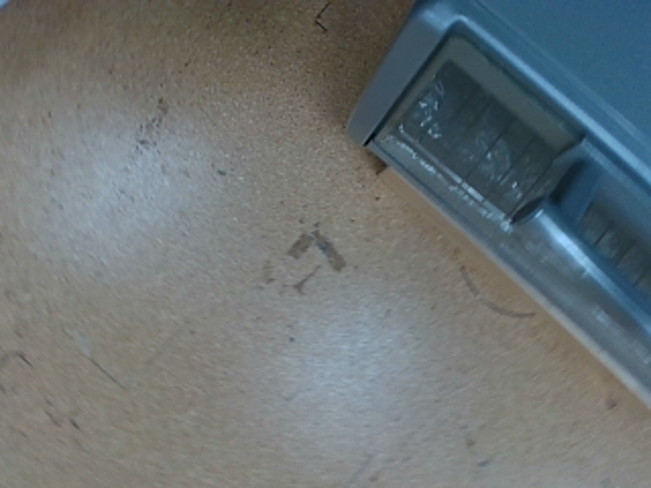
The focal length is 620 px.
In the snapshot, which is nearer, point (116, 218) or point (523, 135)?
point (523, 135)

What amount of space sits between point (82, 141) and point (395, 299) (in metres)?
0.284

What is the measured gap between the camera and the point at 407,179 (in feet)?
1.480

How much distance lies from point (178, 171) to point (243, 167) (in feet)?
0.171

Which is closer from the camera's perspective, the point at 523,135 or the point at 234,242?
the point at 523,135

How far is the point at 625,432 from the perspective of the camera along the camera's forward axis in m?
0.540

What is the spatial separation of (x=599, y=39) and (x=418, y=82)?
0.087 metres

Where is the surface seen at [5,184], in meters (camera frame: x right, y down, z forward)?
(-0.261, -0.045, 0.495)

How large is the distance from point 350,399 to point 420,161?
0.694 ft

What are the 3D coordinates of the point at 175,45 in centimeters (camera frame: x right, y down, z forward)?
(-12.8, -15.8, 50.4)

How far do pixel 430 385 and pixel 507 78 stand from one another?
0.309 meters

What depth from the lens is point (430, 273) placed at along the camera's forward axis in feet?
1.713

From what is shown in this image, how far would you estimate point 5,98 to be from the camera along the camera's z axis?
1.623 ft

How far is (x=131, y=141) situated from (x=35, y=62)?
0.315ft

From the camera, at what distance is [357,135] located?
16.94 inches

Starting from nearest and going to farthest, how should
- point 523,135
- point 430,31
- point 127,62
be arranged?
point 430,31, point 523,135, point 127,62

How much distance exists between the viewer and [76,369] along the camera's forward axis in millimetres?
500

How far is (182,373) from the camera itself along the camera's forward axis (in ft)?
1.664

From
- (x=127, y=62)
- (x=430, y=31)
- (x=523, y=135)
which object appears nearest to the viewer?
(x=430, y=31)

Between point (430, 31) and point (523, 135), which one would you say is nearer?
point (430, 31)

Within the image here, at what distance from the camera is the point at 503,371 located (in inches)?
20.83

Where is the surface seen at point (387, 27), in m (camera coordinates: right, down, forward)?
(0.043, -0.177, 0.517)

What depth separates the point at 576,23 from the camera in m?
0.278
